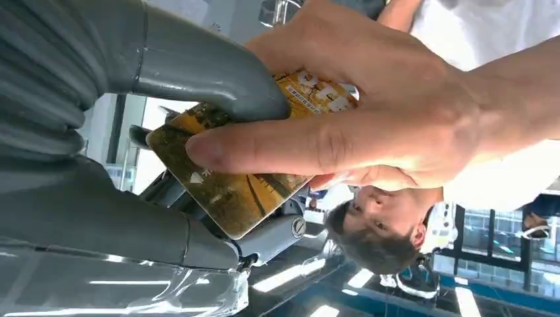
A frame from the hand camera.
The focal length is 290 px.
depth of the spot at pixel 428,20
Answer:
61.6 cm.
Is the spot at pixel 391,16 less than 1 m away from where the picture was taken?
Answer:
Yes.
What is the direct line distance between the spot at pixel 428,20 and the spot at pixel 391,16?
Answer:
7.9 cm.
